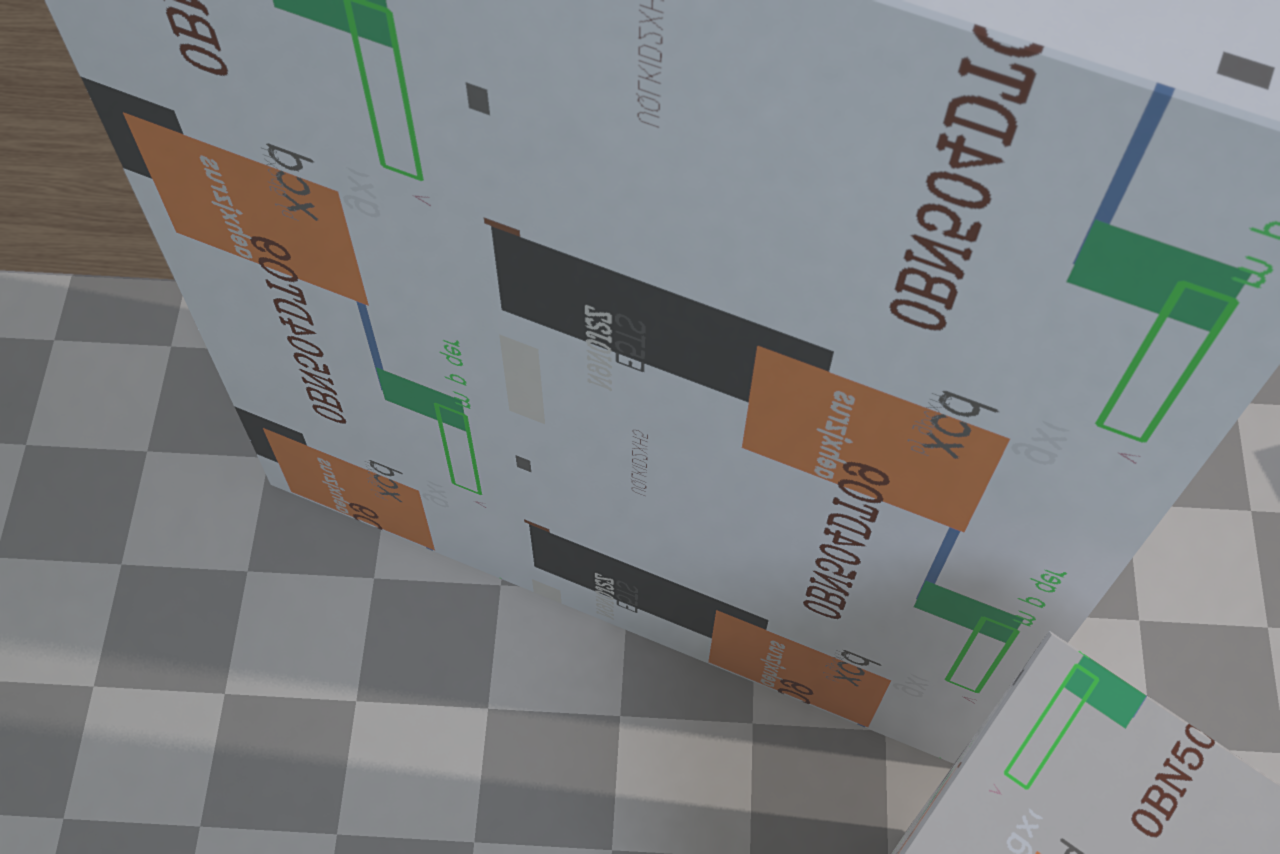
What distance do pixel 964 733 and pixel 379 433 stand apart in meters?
0.175

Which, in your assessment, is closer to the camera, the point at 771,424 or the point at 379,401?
the point at 771,424

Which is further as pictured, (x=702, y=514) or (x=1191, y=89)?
(x=702, y=514)

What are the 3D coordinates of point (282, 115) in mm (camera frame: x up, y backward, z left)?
(58, -287, 67)

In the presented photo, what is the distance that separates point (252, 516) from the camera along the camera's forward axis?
0.469 meters

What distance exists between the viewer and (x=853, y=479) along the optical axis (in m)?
0.316

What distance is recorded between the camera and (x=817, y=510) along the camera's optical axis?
0.335 m

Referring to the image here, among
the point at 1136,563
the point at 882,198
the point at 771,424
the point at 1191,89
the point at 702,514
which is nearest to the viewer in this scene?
the point at 1191,89

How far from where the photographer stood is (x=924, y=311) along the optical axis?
0.841 ft

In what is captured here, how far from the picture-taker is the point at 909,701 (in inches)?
16.07

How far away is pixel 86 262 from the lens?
1.375 meters

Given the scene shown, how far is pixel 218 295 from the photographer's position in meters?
0.368

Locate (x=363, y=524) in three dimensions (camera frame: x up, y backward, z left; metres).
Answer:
(-0.030, -0.468, 0.084)

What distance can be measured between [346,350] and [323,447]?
0.224ft

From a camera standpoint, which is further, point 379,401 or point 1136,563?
point 1136,563

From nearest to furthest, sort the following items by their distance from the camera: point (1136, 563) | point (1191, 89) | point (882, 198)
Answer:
point (1191, 89) → point (882, 198) → point (1136, 563)

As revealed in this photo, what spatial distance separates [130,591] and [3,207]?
3.501ft

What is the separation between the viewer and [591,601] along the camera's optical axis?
1.455 ft

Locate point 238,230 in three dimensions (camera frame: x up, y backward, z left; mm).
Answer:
(43, -335, 88)

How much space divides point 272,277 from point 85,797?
0.174 meters

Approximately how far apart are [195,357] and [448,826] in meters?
0.175

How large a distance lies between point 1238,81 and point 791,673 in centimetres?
25.9

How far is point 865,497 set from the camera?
321 mm
